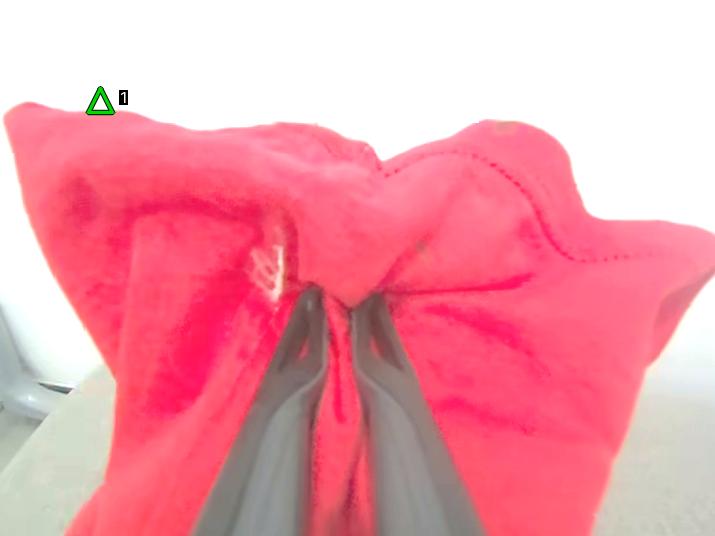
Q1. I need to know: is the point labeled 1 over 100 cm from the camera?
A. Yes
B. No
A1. B. No

